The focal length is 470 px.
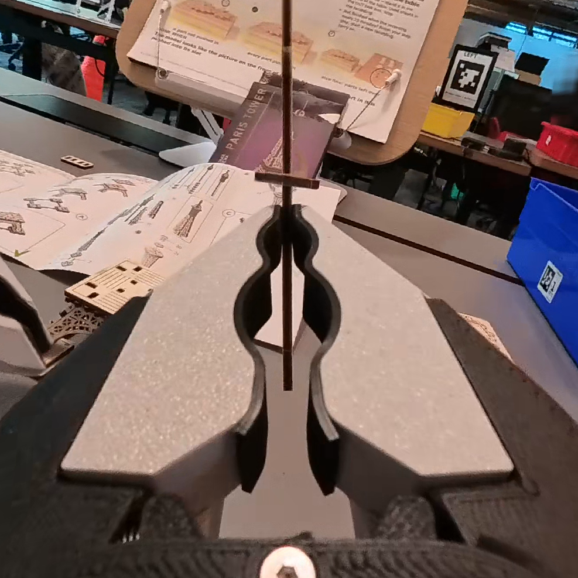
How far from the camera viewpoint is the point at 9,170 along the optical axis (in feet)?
1.353

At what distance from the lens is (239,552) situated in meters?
0.054

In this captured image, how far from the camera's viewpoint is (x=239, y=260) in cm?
10.5

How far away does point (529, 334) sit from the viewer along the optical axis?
0.416 m

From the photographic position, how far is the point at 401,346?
3.34 inches

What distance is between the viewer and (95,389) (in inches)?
3.01

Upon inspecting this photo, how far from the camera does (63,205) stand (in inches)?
14.06

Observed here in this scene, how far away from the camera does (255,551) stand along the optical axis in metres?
0.054
